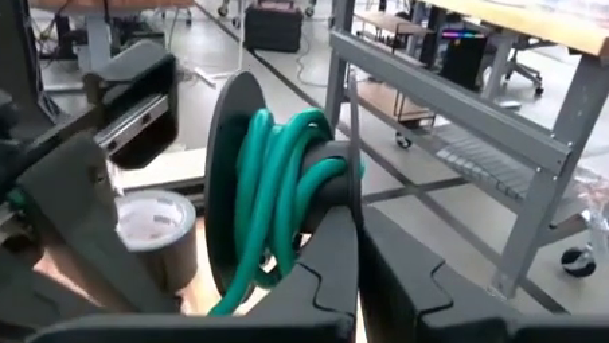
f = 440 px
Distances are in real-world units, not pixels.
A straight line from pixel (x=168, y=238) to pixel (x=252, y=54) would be 342.4cm long.
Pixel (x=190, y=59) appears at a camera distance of 342.7cm.
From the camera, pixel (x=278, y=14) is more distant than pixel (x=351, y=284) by 354.9cm.
